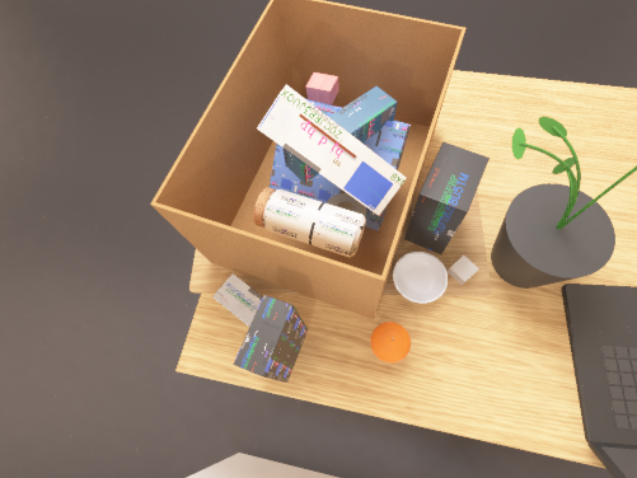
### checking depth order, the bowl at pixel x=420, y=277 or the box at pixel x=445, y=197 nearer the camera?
the box

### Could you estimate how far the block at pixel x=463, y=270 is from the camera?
617 mm

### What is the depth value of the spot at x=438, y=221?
560 mm

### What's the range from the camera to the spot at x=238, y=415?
1146 mm

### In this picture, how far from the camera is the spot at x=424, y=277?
635 mm

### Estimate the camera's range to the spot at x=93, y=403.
1194 mm

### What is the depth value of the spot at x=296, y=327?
526 mm

